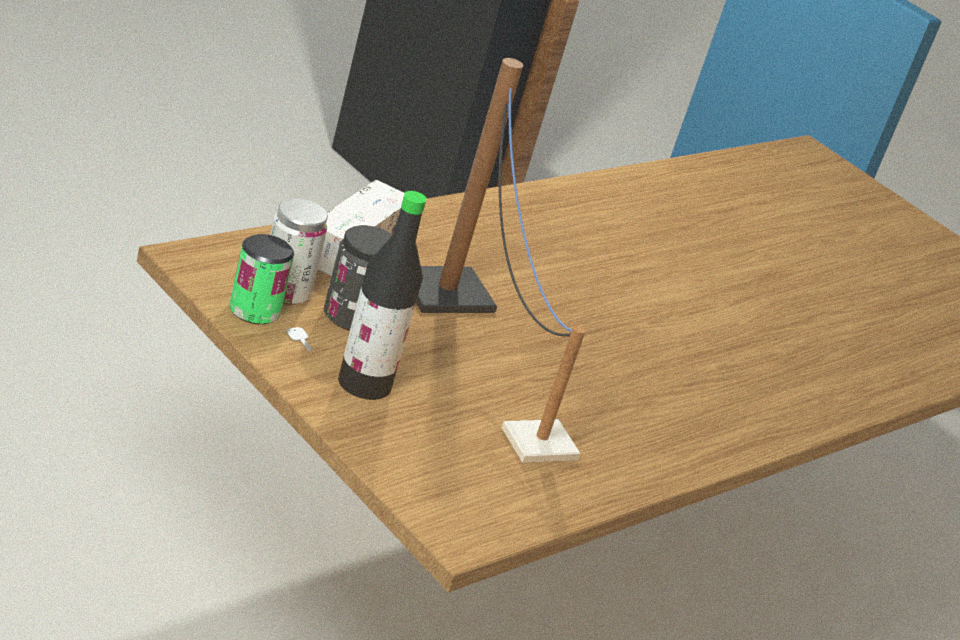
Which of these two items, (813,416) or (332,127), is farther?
(332,127)

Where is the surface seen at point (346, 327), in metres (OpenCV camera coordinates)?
(-0.192, 0.011, 2.442)

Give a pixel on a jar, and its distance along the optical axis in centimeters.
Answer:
(304,242), 240.6 centimeters

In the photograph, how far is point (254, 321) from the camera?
2396 millimetres

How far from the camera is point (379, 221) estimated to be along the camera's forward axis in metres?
2.60

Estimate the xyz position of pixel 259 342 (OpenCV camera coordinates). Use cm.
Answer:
(-30.7, 3.1, 236.9)

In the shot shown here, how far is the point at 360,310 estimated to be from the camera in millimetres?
2266

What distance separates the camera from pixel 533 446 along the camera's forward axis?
230.2cm

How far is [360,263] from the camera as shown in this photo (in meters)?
2.39

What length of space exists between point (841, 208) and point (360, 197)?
1.06 metres

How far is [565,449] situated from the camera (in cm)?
231.6

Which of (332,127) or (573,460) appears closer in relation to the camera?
(573,460)

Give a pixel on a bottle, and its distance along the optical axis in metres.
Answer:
(385, 308), 2.242 metres

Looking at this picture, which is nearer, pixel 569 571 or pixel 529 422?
pixel 529 422

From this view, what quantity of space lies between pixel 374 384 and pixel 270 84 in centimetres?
228.2

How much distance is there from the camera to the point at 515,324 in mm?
2583

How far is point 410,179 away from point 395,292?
180.6 cm

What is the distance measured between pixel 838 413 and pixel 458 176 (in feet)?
4.95

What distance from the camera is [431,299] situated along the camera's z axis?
2.55m
